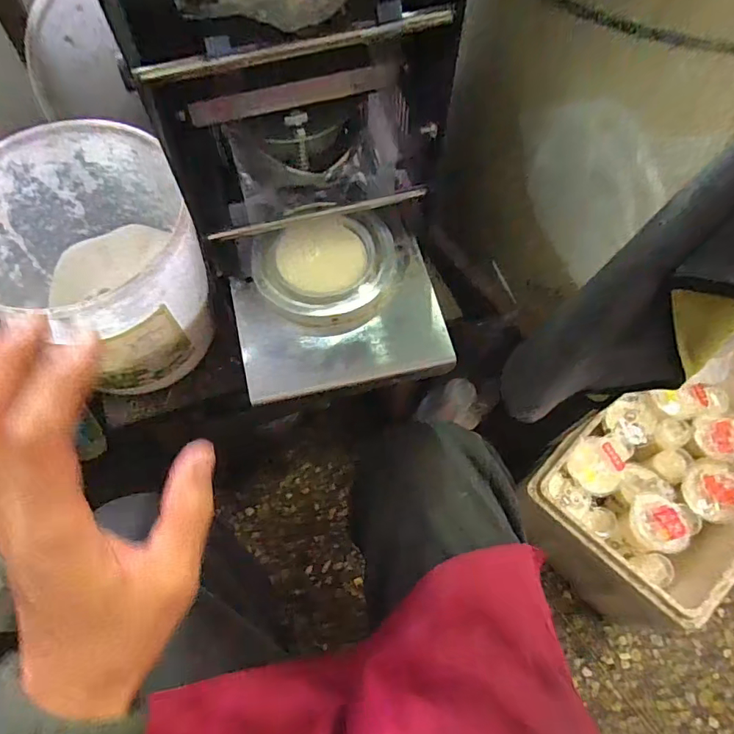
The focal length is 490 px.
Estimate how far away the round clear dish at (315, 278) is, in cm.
44.0
